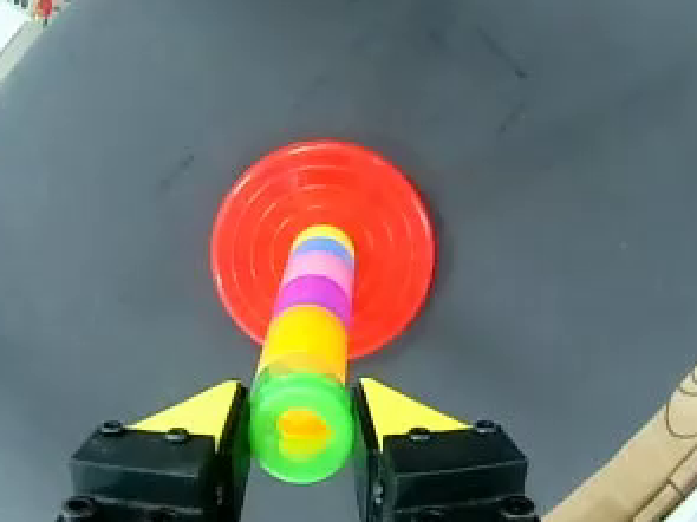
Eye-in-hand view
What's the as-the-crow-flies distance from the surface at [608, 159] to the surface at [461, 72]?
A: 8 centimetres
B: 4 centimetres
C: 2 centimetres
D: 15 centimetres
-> D: 15 centimetres
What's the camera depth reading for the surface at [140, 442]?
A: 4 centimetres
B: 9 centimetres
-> B: 9 centimetres
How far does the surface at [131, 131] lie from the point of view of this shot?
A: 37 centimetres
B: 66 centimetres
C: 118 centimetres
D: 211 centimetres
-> A: 37 centimetres
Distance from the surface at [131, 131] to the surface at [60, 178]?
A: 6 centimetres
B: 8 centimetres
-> B: 8 centimetres
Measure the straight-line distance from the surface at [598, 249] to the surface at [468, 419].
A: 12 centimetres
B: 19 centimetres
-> B: 19 centimetres
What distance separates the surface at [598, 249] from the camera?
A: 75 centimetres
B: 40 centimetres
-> B: 40 centimetres
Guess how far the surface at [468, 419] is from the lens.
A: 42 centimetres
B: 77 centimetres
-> A: 42 centimetres
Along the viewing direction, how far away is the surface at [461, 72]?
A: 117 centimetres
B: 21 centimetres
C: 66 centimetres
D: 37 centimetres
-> D: 37 centimetres
